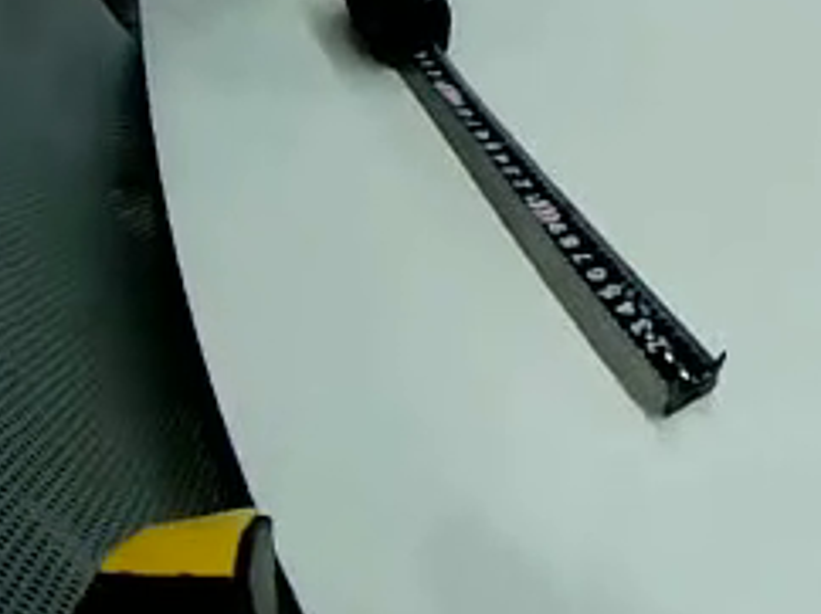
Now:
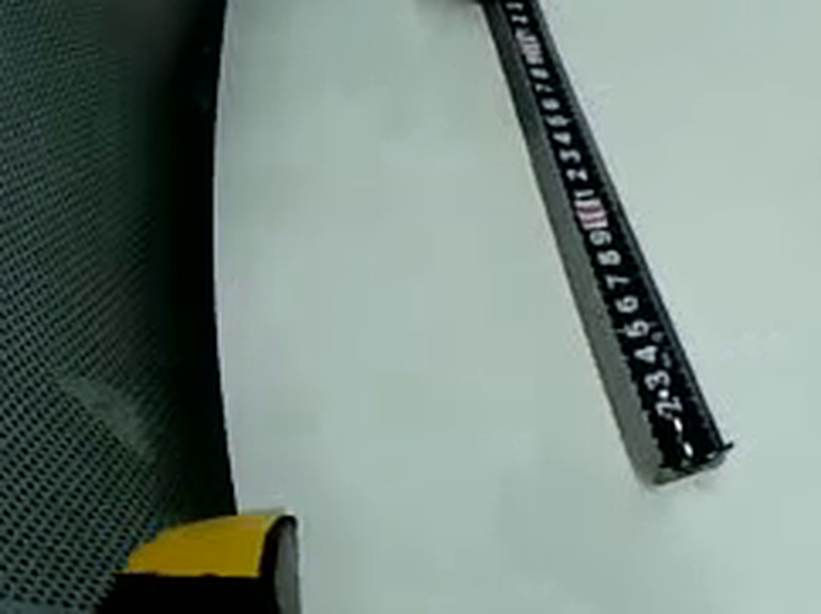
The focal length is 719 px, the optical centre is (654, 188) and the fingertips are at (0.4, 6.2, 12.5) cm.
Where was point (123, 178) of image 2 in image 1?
[83, 239]
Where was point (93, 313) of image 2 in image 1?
[71, 355]
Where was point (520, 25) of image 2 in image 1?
[437, 77]
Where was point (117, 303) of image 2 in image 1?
[91, 349]
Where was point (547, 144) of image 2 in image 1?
[489, 167]
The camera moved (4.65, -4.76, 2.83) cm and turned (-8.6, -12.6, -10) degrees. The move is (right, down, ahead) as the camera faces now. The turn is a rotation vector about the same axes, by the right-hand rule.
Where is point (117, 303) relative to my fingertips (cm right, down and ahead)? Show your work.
In image 1: (91, 349)
Lens distortion: noticeable, but triangulation still works here
With the camera's turn undone = (91, 349) rotated by (8.6, 12.6, 10) degrees = (309, 152)
Disparity in x = 309 - 117 = 192 px
Pixels from centre = 309 - 654 = -345 px
Depth = (focal length * move right - pixels from centre * move ahead) / disparity = (719 * 4.65 - (-345) * 2.83) / 192 = (3343.35 - (-976.35)) / 192 = 4319.7 / 192 = 22.5 cm
Right of the camera ~ -21.4 cm
Down from the camera ~ 4.6 cm
From the fingertips = (right, down, depth) - fingertips = (-21.4, 4.6, 22.5) - (0.4, 6.2, 12.5) = (-21.8, -1.6, 10.0) cm
If I closed now, would that point be between the fingertips? no
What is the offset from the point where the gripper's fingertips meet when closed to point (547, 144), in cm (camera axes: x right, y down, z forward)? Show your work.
In image 1: (489, 167)
Lens distortion: small
With the camera's turn undone = (489, 167) rotated by (8.6, 12.6, 10) degrees = (663, 45)
Disparity in x = 663 - 547 = 116 px
Pixels from centre = 663 - 654 = 9 px
Depth = (focal length * move right - pixels from centre * move ahead) / disparity = (719 * 4.65 - 9 * 2.83) / 116 = (3343.35 - 25.47) / 116 = 3317.88 / 116 = 28.6 cm
Right of the camera = (x - centre x) * depth / focal length = (547 - 654) * 28.6 / 719 = -4.3 cm
Down from the camera = (y - centre y) * depth / focal length = (144 - 188) * 28.6 / 719 = -1.8 cm
From the fingertips = (right, down, depth) - fingertips = (-4.3, -1.8, 28.6) - (0.4, 6.2, 12.5) = (-4.7, -8.0, 16.1) cm
If I closed now, would that point be between the fingertips? no
